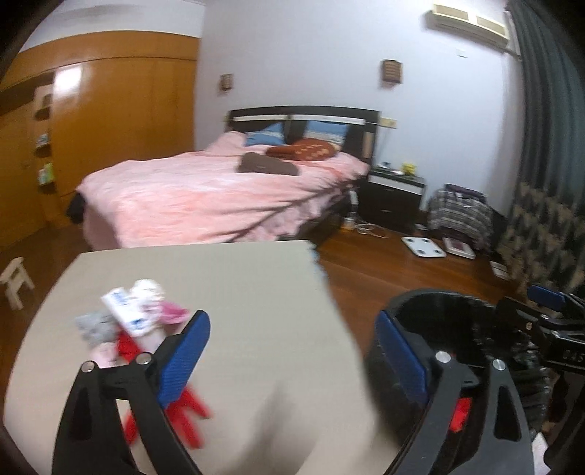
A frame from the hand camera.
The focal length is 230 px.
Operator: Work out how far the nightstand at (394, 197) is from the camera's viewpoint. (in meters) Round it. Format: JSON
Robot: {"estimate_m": 1.65}
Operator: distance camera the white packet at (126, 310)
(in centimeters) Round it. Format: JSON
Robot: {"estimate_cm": 20}
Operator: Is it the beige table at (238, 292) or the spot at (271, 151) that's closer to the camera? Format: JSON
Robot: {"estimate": "beige table at (238, 292)"}
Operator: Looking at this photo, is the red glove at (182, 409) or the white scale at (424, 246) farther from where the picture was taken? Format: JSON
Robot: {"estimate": "white scale"}
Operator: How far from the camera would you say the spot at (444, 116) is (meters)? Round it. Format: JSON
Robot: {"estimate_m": 1.40}
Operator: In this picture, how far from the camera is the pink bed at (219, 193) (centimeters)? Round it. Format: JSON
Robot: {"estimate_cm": 75}
